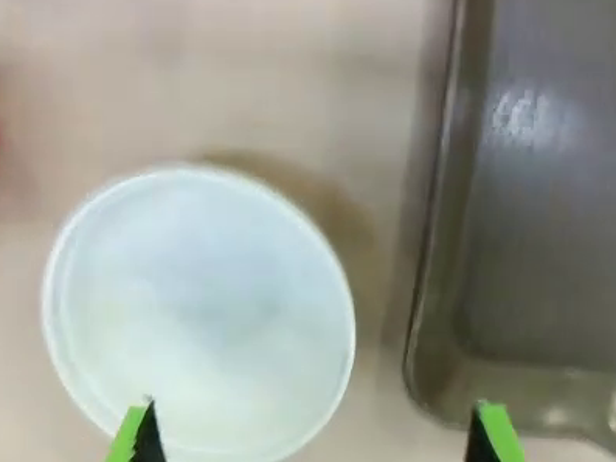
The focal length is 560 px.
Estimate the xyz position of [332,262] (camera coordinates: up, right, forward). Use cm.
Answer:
(-1.0, 0.8, 17.5)

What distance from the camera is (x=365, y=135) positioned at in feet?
0.693

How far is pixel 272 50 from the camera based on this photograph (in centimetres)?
20.6

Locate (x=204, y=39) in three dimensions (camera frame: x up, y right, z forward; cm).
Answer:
(7.5, -4.0, 20.7)

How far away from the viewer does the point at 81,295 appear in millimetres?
205

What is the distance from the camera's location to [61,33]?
0.692ft

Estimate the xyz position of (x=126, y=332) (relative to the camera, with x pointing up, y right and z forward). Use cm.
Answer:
(-4.4, -8.0, 23.5)

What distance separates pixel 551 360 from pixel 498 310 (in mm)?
36

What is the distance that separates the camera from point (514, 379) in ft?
0.737

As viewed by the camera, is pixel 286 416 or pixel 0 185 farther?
pixel 0 185

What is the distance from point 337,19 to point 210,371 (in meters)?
0.158

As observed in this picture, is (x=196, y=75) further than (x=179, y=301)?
No

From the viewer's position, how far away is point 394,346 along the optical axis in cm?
23.1

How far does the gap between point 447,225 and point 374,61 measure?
69 mm

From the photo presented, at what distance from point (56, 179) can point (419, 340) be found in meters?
0.165

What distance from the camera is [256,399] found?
229mm

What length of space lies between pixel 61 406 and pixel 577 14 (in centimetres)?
29.4

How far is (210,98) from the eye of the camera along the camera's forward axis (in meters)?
0.213

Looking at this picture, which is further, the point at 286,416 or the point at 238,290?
the point at 238,290

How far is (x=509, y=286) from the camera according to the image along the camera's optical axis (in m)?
0.218

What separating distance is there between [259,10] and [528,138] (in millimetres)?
113
